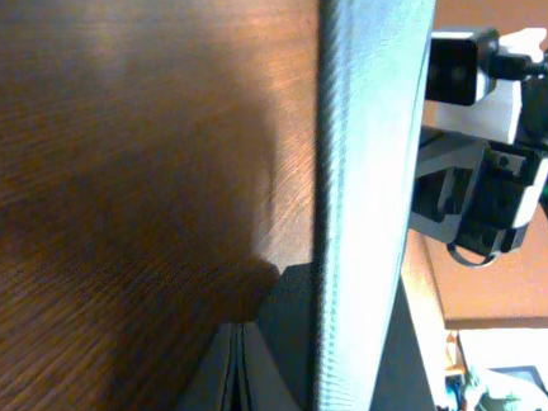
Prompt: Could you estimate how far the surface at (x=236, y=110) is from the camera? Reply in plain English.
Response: The z-distance from the camera to the surface at (x=236, y=110) is 28.5 cm.

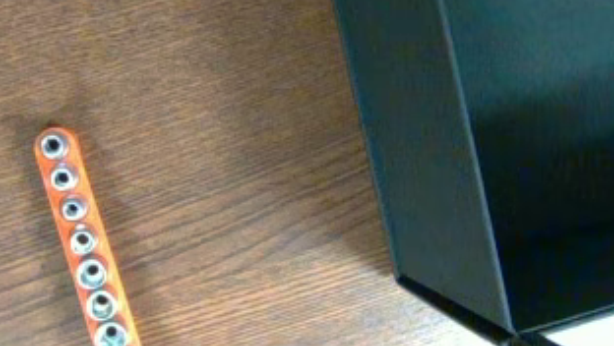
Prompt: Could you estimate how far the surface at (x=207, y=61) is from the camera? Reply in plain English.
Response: The z-distance from the camera to the surface at (x=207, y=61) is 25.7 cm.

